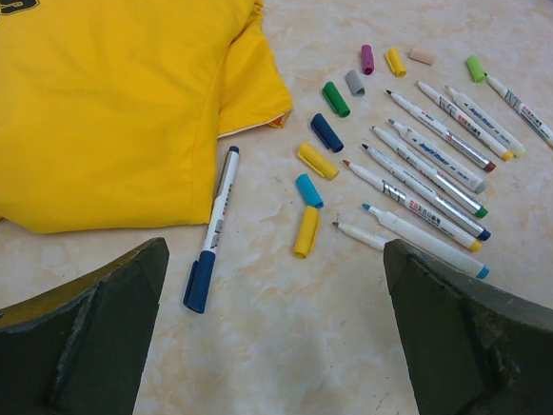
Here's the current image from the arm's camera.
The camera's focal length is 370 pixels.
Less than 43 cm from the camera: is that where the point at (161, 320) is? Yes.
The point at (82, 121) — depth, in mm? 248 mm.
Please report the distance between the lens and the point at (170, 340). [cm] 23.2 cm.
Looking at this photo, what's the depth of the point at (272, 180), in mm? 313 mm.
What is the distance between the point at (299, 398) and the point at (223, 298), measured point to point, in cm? 7.8 cm.
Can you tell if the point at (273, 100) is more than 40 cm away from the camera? No.
